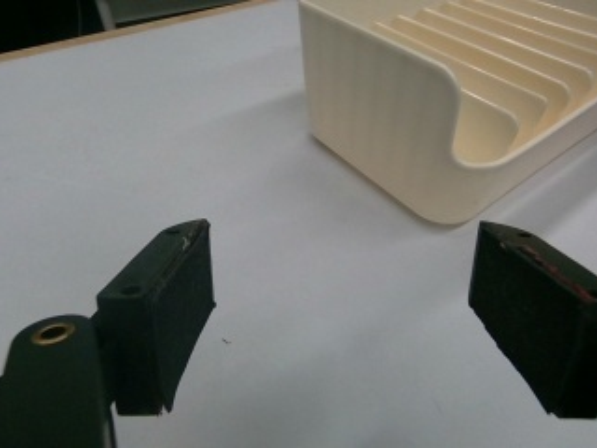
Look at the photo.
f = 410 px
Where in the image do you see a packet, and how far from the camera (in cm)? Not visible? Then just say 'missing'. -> missing
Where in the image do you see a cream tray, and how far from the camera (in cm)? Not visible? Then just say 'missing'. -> 394,103, 19.9 cm
